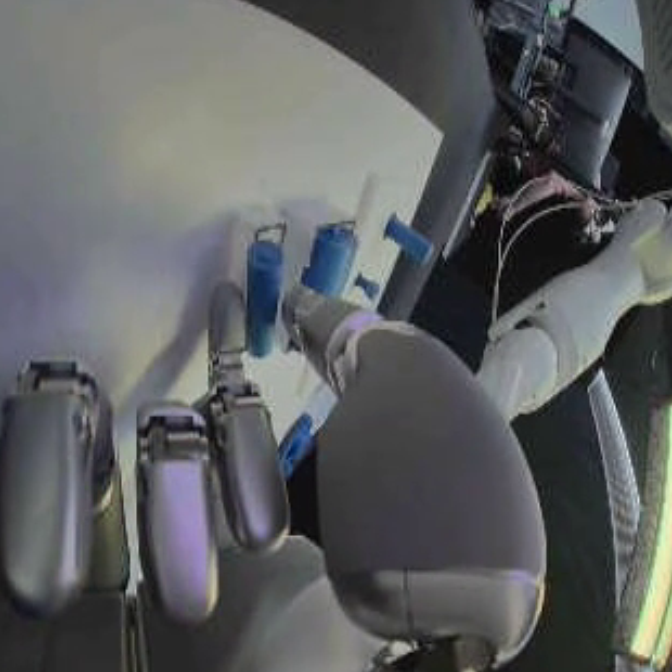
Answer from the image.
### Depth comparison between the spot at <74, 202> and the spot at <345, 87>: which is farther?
I'd go with the spot at <345, 87>.

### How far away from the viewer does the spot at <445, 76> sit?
That's 23.9 centimetres.

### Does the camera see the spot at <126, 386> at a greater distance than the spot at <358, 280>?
No.

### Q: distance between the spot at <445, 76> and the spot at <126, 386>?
They're about 32.6 centimetres apart.

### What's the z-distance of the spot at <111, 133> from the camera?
Estimated at 5.9 centimetres.

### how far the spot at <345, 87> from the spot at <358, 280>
Straight line: 13.5 centimetres.

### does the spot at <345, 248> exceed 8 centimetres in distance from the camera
Yes.

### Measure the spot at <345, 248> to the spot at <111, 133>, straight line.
The distance is about 11.2 centimetres.

